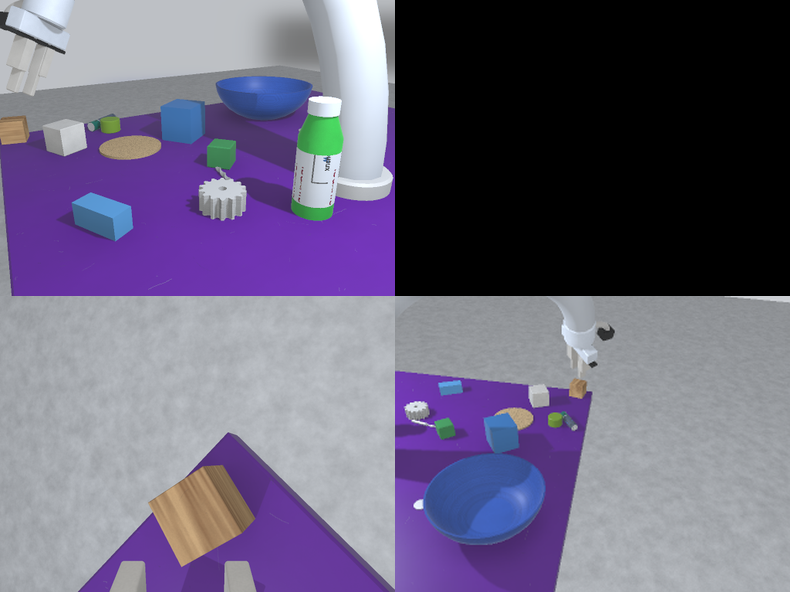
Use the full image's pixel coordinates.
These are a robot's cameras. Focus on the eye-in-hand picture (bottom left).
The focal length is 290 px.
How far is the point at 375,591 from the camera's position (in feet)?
0.504

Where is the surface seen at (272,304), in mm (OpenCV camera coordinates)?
(222, -416, 876)

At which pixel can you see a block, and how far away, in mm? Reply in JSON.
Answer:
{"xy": [201, 513], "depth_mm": 150}

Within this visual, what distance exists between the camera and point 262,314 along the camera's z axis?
2.903 ft

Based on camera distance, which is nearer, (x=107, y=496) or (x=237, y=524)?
(x=237, y=524)

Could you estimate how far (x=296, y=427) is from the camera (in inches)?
32.77

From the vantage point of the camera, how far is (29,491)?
3.898ft

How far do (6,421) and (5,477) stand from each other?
0.780 ft

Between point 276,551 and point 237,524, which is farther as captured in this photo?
point 276,551

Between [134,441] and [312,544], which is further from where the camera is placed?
[134,441]

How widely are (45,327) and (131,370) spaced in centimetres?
47.1

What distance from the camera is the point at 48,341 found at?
1.190 metres

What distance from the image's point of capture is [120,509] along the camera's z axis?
1.028 m

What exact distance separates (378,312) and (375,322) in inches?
0.99

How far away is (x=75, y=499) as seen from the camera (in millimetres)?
1100

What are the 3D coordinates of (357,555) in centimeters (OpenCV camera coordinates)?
(9.3, 6.5, 17.1)

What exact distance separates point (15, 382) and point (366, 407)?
132.0 cm

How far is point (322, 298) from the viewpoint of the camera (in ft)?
2.708
